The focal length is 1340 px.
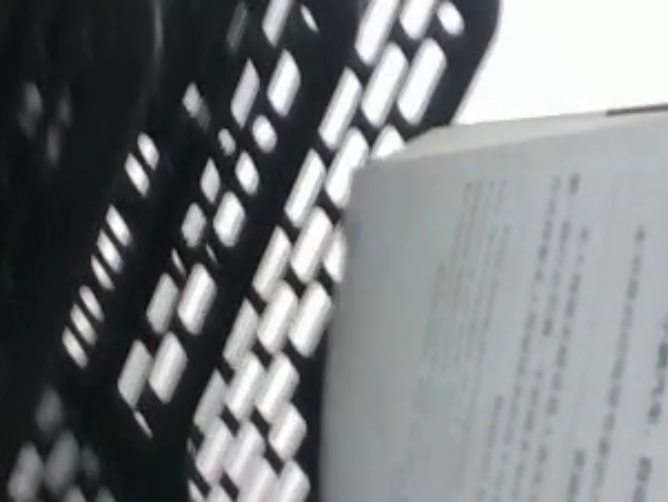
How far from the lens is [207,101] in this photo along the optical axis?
46.1cm

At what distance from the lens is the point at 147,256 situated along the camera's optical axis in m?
0.485

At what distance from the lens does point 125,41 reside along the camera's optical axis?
31.8cm

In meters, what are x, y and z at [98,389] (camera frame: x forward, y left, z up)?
(0.503, 0.088, -0.052)

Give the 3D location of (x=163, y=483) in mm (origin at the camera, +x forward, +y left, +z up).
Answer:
(488, 62, -85)

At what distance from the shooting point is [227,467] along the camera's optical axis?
1.586 feet

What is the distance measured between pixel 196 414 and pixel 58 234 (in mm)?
160

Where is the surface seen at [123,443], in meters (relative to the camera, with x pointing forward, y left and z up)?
(0.496, 0.078, -0.071)

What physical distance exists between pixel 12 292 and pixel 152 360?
14.1 centimetres

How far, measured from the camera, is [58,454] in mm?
488

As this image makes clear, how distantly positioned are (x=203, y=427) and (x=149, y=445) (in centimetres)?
2.4

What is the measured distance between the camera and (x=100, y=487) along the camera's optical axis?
48.8cm

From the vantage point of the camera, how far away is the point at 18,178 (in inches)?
13.70

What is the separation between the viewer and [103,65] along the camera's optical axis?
324 millimetres

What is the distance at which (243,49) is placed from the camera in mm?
451
